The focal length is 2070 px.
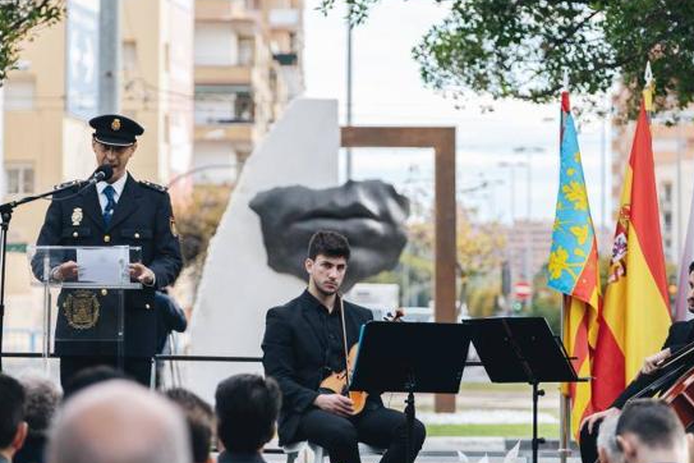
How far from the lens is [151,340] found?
36.0 ft

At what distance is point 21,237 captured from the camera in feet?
217

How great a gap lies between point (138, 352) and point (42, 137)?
60.2 metres

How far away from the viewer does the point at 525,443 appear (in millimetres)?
20937

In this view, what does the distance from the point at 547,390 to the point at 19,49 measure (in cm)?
2560

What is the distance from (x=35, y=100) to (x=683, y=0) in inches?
2290

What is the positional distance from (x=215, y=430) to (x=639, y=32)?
337 inches

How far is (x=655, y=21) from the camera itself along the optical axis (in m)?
14.3

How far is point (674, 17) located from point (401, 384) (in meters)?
4.80

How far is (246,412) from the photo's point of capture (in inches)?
256

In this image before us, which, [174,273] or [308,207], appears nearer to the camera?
[174,273]

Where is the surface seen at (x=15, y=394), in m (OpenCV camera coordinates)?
(-1.04, 0.51, 6.50)

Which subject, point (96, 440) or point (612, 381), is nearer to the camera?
point (96, 440)

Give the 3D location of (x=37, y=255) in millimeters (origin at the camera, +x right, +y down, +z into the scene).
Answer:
(-1562, 119, 10467)

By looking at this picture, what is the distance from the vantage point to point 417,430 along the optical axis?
447 inches

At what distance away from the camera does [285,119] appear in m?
23.1

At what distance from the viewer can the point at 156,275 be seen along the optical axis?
10.8 m

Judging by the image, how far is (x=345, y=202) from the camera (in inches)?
903

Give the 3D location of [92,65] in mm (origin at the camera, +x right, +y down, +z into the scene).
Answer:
(-6590, -4288, 53707)

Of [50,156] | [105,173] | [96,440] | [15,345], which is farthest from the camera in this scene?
[50,156]

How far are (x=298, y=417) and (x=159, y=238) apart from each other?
1.23 m

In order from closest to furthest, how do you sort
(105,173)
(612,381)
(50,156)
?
(105,173) < (612,381) < (50,156)

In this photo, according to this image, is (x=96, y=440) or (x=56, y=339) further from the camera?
(x=56, y=339)
